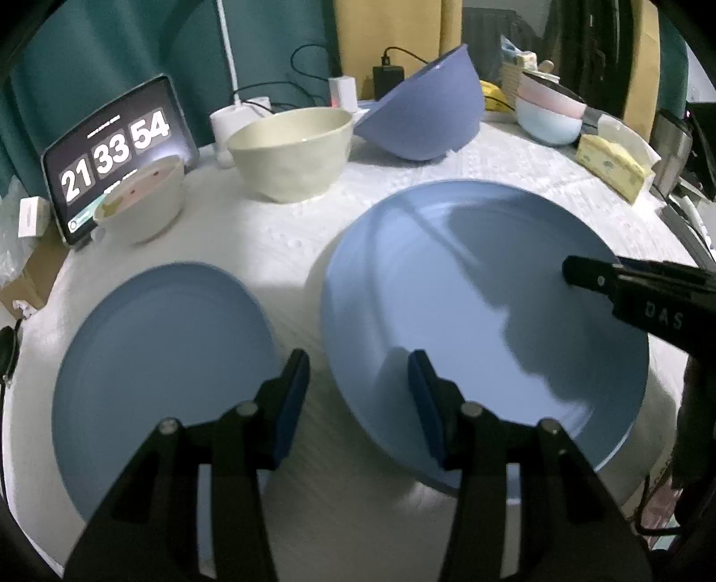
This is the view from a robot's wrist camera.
Range to the point at (291, 313)? (Unit: cm) Answer in a sentence.
The point at (291, 313) lies at roughly 16.4 cm from the camera.

Please tell me whether the point at (180, 297) or the point at (250, 119) is farther from the camera. Answer in a sentence.
Of the point at (180, 297) and the point at (250, 119), the one with the larger depth is the point at (250, 119).

From the camera, how far is the point at (422, 272)? (Unit: cm) Answer in a sentence.
In camera coordinates, the point at (422, 272) has a depth of 16.1 cm.

The point at (425, 304) from the point at (250, 119), distance? (Unit: cm) Answer in a sentence.
The point at (425, 304) and the point at (250, 119) are 35.1 cm apart.

Between the point at (364, 182) and the point at (425, 304), which is nearer the lens? Answer in a sentence.
Of the two, the point at (425, 304) and the point at (364, 182), the one nearest the camera is the point at (425, 304).

How distant is the point at (364, 182) from the point at (314, 75)? (Unit: cm) Answer in a sentence.
From the point at (314, 75) to the point at (364, 182) it is 28.2 cm.

Looking at this photo, what's the depth of the point at (314, 75)? (Unit: cm) Answer in a sentence.
The point at (314, 75) is at a depth of 35.2 cm.

What is the Euclidean distance between the point at (291, 313) and the point at (422, 272)? (Unit: cm) Answer in a sentence.
The 3D distance between the point at (291, 313) and the point at (422, 272) comes to 8.3 cm.

